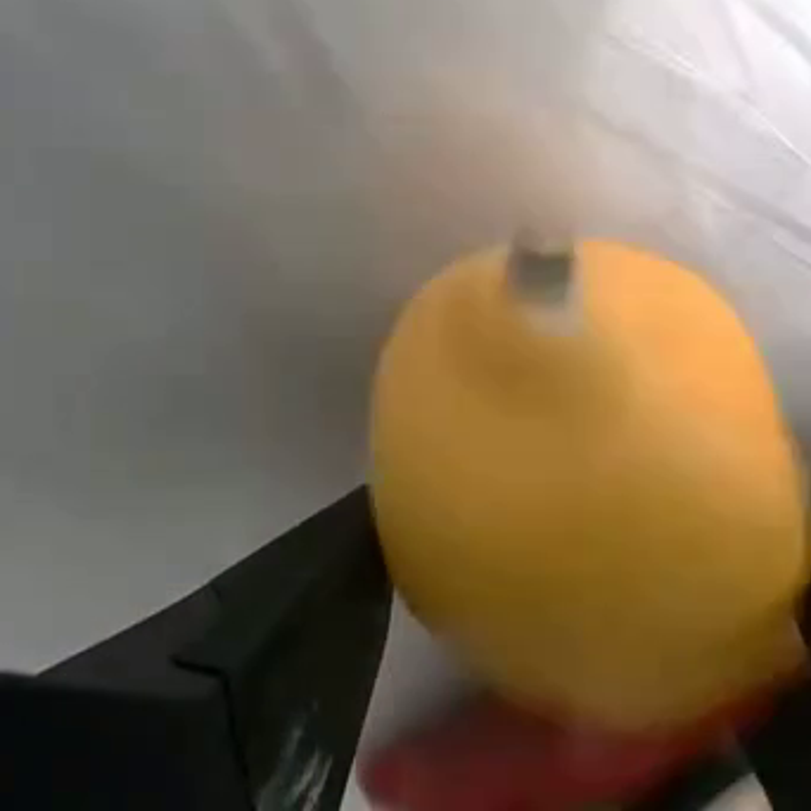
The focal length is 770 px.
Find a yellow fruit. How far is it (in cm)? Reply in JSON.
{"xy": [591, 480], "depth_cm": 7.8}
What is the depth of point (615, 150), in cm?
10.4
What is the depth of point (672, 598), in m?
0.078
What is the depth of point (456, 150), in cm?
9.6
